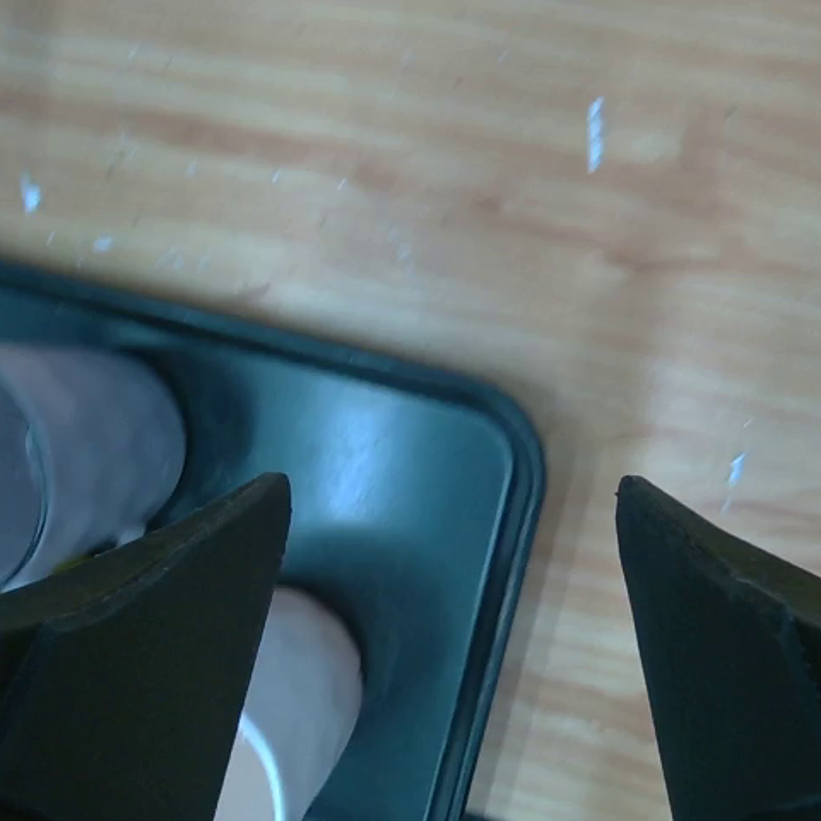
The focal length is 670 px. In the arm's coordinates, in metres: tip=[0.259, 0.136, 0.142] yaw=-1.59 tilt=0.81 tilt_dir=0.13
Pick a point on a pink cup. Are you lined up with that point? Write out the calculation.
Pink cup: at (288, 719)
Spot straight below the gripper: (508, 435)
Gap right in the image ≈ -0.067 m
Gap up in the image ≈ -0.090 m
Image right, in the arm's axes = (cos(yaw), sin(yaw)) = (cos(-1.59), sin(-1.59)) = (-0.019, -1.000)
Image up, in the arm's axes = (-sin(yaw), cos(yaw)) = (1.000, -0.019)
Move = gap right × image right + gap up × image up = -0.067 × (-0.019, -1.000) + (-0.090) × (1.000, -0.019) = (-0.089, 0.069) m
Goal = tip + move = (0.259, 0.136) + (-0.089, 0.069) = (0.170, 0.205) m
Distance to move = √((-0.089)² + 0.069²) = 0.113 m
Lined up (within 0.02 m)? 0.113 ≥ 0.02, so no
